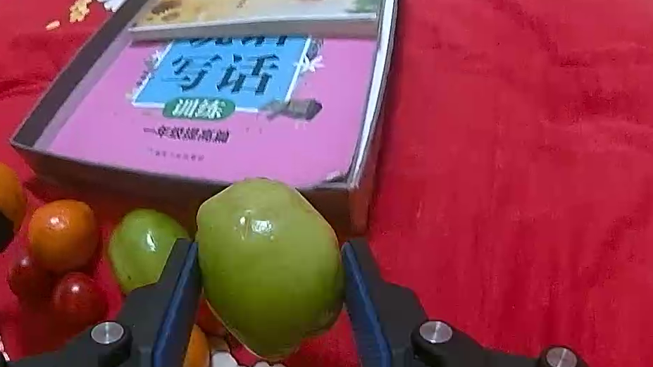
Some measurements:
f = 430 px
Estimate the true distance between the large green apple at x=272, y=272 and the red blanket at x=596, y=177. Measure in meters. around 0.18 m
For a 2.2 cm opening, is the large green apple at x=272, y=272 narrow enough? no
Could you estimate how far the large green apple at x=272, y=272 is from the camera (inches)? around 4 in
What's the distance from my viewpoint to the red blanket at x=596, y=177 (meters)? around 0.17 m
